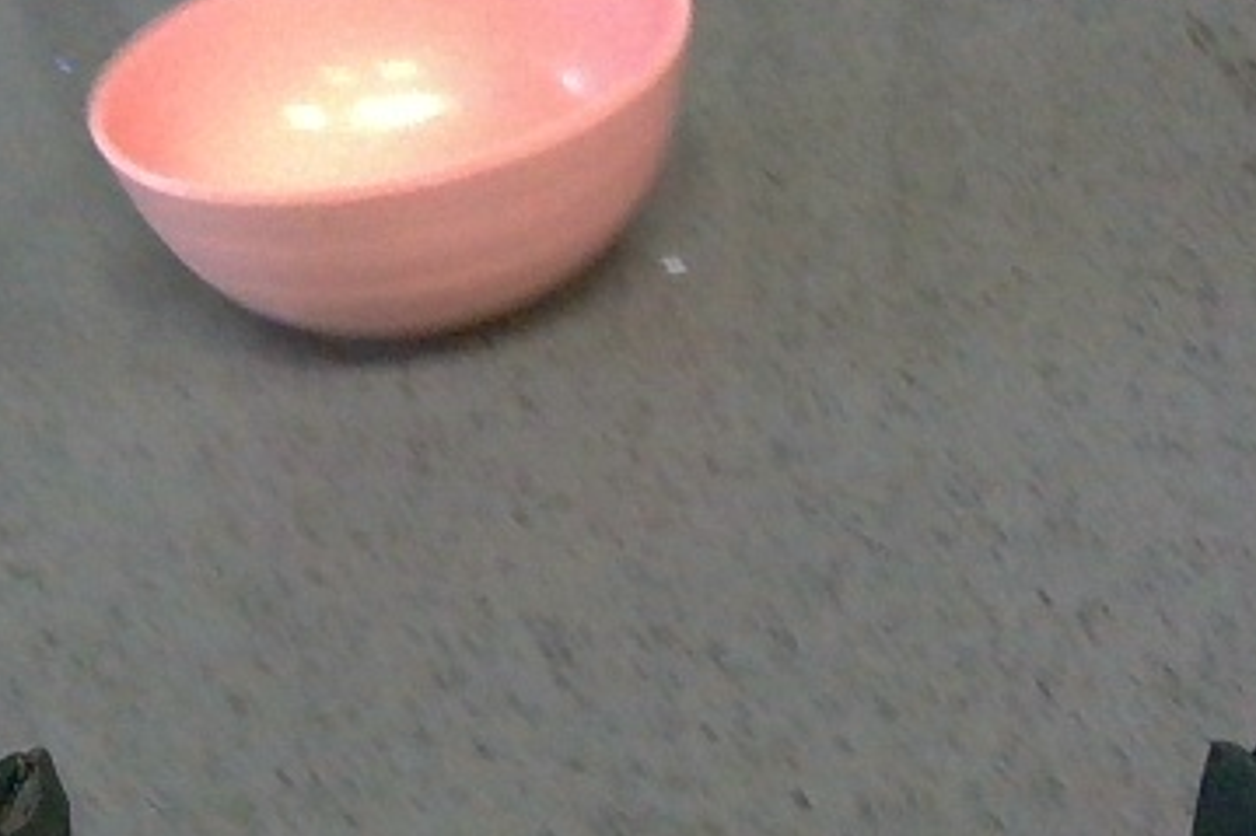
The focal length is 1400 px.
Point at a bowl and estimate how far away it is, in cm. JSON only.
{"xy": [397, 127], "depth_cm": 37.3}
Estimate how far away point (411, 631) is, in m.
0.249
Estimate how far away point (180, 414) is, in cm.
31.2
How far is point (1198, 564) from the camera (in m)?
0.231
